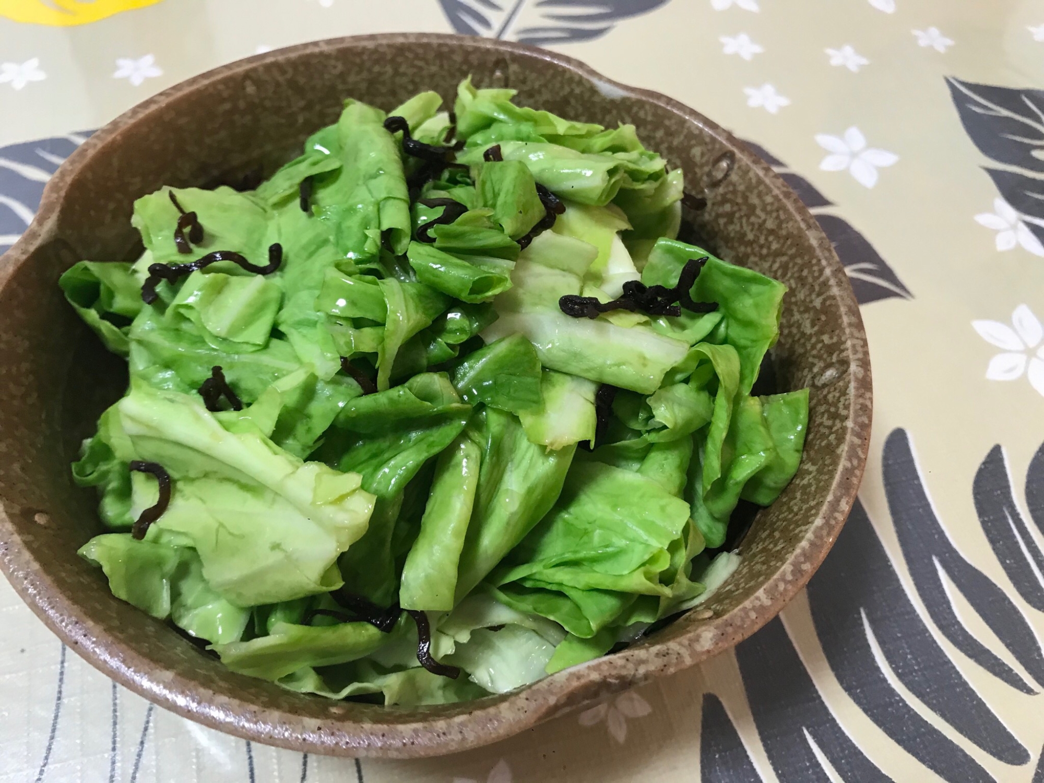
### How much distance lies between the spot at pixel <1036, 357> and the cabbage salad at <431, 403>, point to point? No need to be exact.
~197 millimetres

### How far do you reckon the spot at pixel <147, 464> is from the curled dark kelp piece at <644, 297>? No need to be exact.
~110 millimetres

### What distance is there between the spot at pixel <271, 246> and the spot at pixel <242, 134>? No need to be exact.
~43 millimetres

### How far away does the spot at pixel <271, 246> sit from the point where this was shot? No need to be exact.
~210 millimetres

